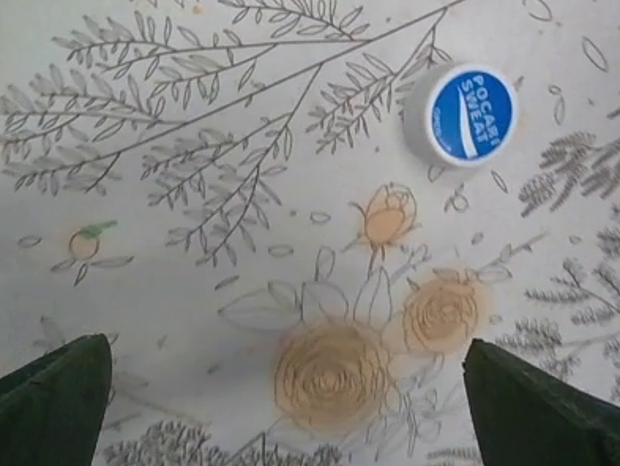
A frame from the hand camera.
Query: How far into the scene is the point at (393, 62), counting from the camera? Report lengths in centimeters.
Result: Roughly 18.4 cm.
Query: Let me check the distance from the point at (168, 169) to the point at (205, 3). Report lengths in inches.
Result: Roughly 1.8 in.
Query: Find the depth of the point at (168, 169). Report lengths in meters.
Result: Roughly 0.176 m.
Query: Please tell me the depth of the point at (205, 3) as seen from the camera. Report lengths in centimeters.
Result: Roughly 16.9 cm.
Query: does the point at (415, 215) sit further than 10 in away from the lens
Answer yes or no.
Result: No.
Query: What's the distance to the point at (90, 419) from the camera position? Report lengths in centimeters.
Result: Roughly 13.2 cm.
